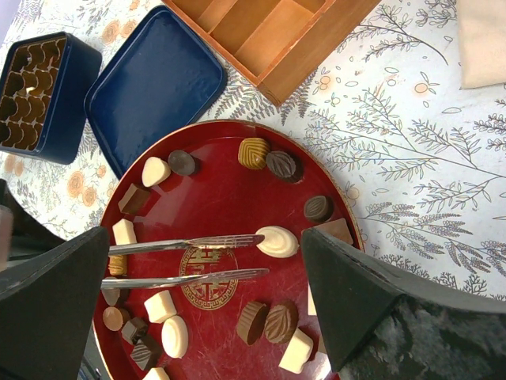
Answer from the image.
**Question:** I'm aiming for the chocolate at pixel (255, 310): left or right from here?
**Answer:** Relative to the end effector, the chocolate at pixel (255, 310) falls on the right.

**Question:** Find: distance between gripper tips and the round red plate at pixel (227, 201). [millimetres]
**Answer:** The round red plate is located 193 mm from the end effector's fingertips.

**Question:** If the gripper moves 60 mm in the direction it points, is it still short of the chocolate at pixel (255, 310), or not?
**Answer:** no

